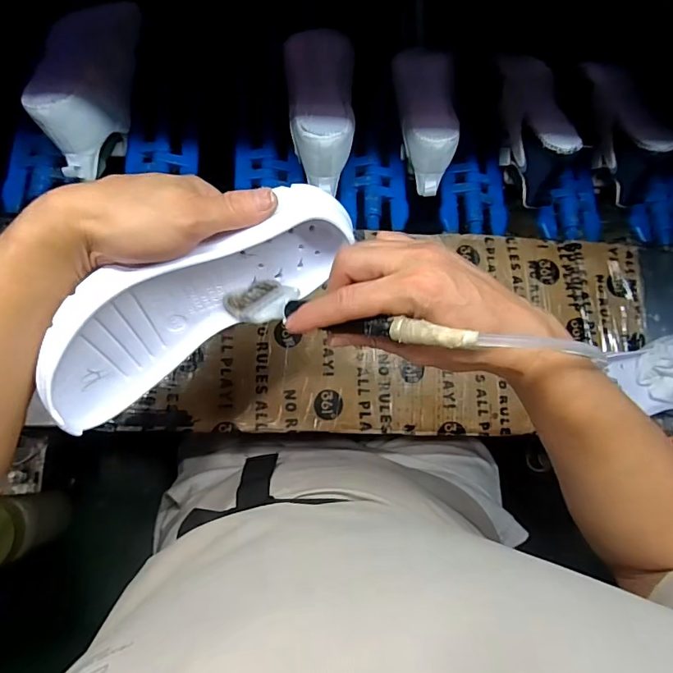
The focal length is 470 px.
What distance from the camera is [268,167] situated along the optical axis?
62.9cm

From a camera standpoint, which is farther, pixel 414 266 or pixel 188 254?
pixel 188 254

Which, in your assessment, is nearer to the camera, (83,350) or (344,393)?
(83,350)

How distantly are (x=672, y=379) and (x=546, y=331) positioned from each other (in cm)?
37.8

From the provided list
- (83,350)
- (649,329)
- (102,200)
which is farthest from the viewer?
(649,329)

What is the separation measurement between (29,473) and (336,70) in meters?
0.595

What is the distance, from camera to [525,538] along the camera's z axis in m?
0.574

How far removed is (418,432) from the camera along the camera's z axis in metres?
0.540

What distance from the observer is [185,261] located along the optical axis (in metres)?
0.305

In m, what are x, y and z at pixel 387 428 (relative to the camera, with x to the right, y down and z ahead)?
(0.059, 0.106, 0.537)

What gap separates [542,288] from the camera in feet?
1.918

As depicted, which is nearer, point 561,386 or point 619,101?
point 561,386

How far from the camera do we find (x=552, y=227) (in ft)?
2.138

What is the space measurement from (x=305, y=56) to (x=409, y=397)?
1.445 ft

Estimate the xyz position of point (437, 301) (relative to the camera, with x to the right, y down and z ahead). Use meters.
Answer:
(0.056, -0.020, 0.264)

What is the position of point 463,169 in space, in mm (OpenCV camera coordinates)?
(179, -236, 664)

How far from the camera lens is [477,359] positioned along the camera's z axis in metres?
0.286

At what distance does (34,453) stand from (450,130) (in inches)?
24.25

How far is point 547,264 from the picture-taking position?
59.8cm

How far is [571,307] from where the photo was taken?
0.581 meters

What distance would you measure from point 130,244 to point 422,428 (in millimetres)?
382

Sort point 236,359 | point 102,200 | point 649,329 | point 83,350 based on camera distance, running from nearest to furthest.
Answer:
point 102,200 → point 83,350 → point 236,359 → point 649,329

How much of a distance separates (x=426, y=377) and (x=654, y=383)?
267 millimetres
